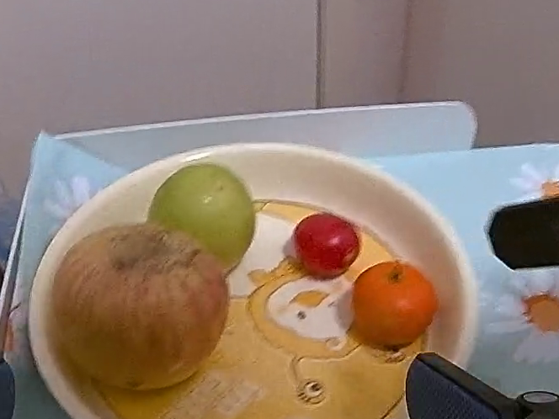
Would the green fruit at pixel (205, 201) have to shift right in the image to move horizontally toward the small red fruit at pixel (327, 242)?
yes
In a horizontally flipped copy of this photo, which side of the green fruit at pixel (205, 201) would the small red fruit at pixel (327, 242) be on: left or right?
left
